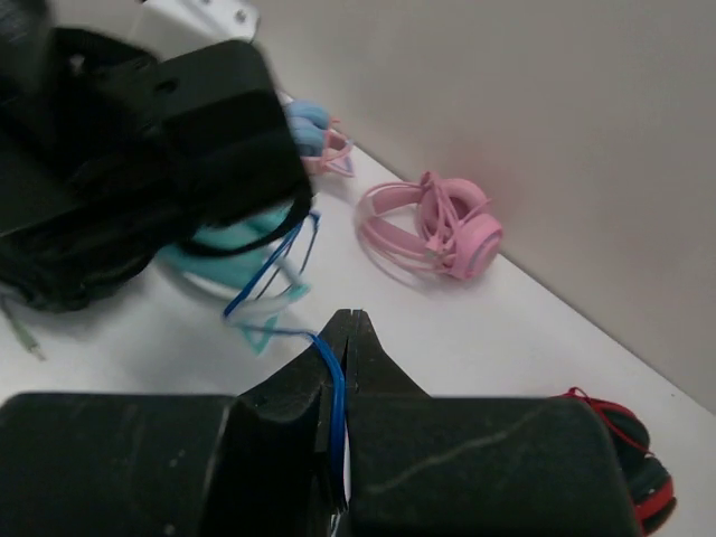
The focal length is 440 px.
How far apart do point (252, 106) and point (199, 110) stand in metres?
0.019

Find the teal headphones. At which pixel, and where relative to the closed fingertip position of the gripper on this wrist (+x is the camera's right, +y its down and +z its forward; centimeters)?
[229,255], offset (-10.0, -2.6, 18.7)

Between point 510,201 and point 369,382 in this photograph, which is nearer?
point 369,382

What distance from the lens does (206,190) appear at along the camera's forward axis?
17.5cm

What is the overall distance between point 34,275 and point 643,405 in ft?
2.601

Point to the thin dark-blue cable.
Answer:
[338, 410]

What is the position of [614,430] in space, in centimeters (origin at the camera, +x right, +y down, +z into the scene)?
(28.8, 19.2, 50.7)

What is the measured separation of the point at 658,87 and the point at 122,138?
23.32 inches

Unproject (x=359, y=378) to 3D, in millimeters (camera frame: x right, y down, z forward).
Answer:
(-2, 23, 88)

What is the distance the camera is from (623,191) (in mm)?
603

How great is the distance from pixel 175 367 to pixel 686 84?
646 millimetres

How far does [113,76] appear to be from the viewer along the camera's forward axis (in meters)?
0.169

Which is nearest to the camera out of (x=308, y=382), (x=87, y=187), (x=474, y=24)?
(x=308, y=382)

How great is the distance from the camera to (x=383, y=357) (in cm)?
10.1

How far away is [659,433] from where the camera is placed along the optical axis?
640 millimetres

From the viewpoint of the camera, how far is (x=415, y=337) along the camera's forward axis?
573 millimetres

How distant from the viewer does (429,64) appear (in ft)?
2.114

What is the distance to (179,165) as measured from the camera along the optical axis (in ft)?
0.540

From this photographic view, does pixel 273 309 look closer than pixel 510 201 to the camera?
Yes
